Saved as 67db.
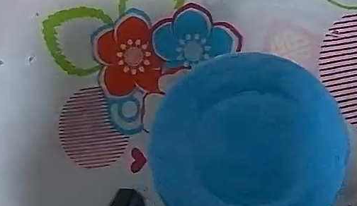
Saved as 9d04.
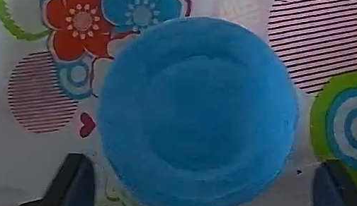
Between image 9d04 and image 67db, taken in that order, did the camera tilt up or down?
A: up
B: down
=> A
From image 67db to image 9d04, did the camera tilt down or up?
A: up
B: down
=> B
